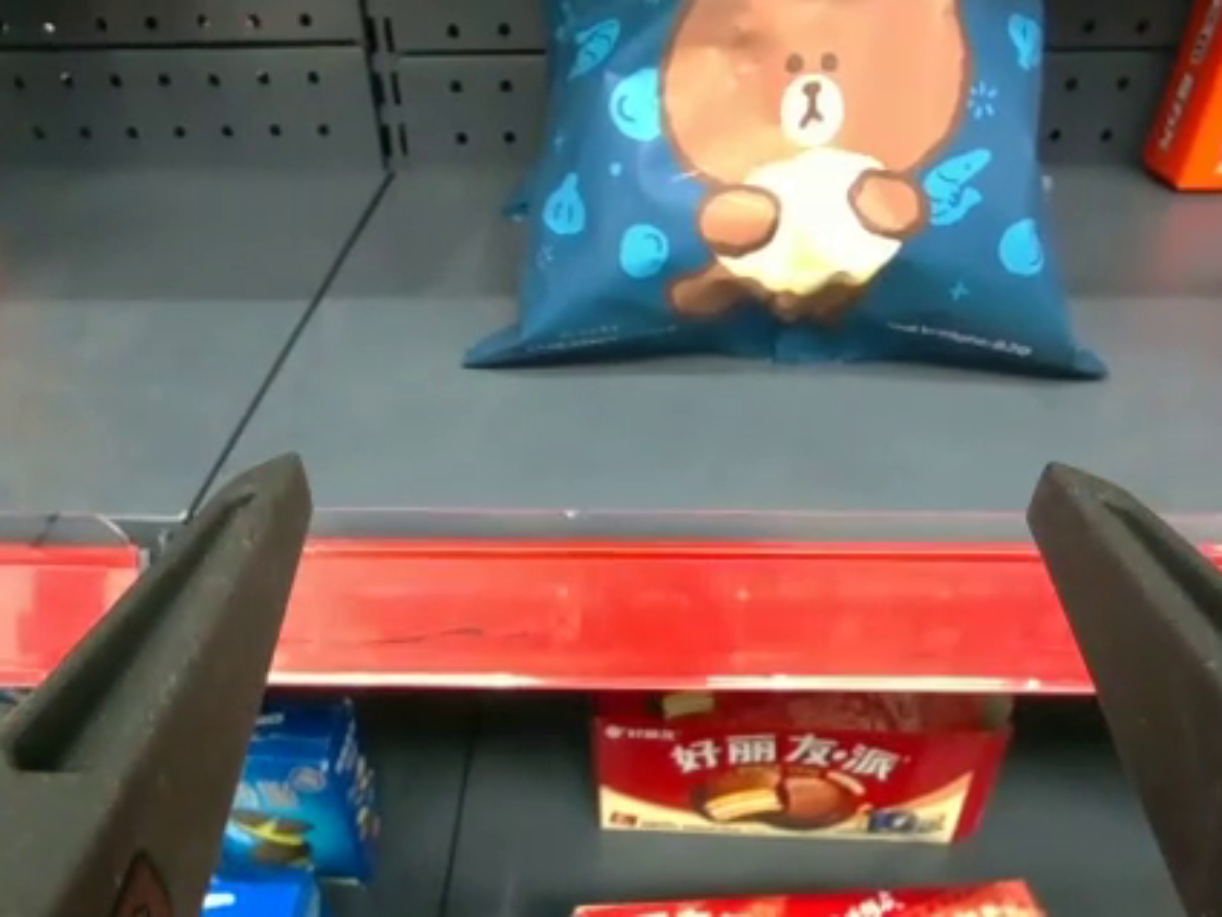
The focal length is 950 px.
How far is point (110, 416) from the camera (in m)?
0.305
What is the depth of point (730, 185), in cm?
29.5
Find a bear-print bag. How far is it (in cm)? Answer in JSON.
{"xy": [782, 188], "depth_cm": 29.7}
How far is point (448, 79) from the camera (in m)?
0.477
